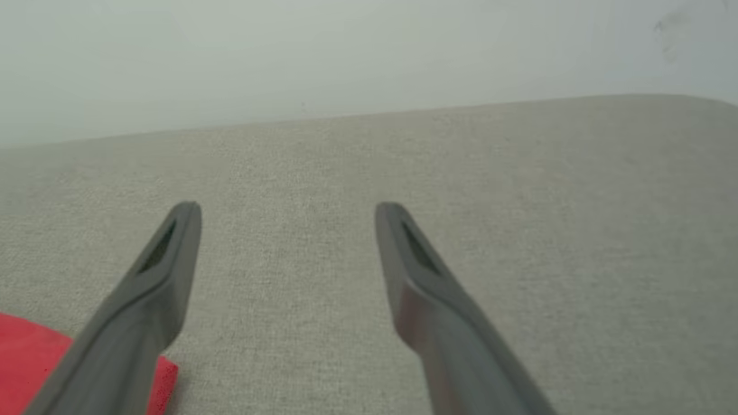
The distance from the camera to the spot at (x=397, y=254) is 4 in.
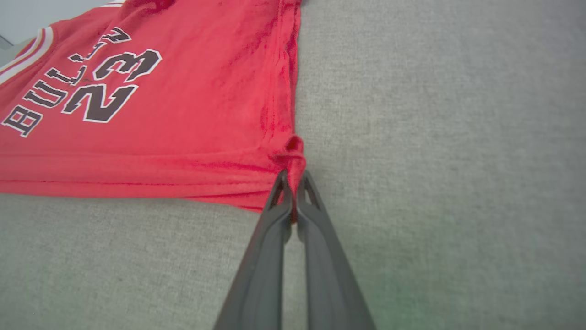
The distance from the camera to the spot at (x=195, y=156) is 6 in.
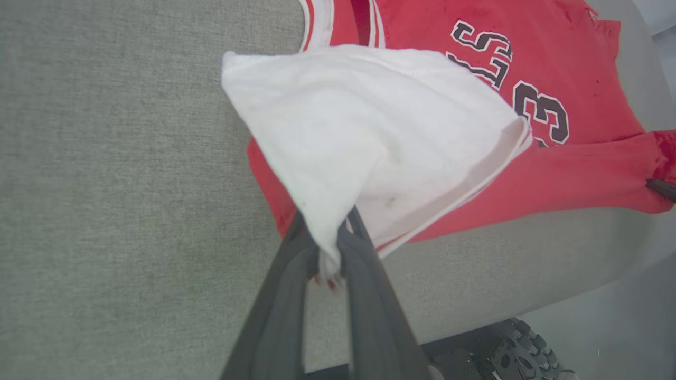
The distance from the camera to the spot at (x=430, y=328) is 8 in.
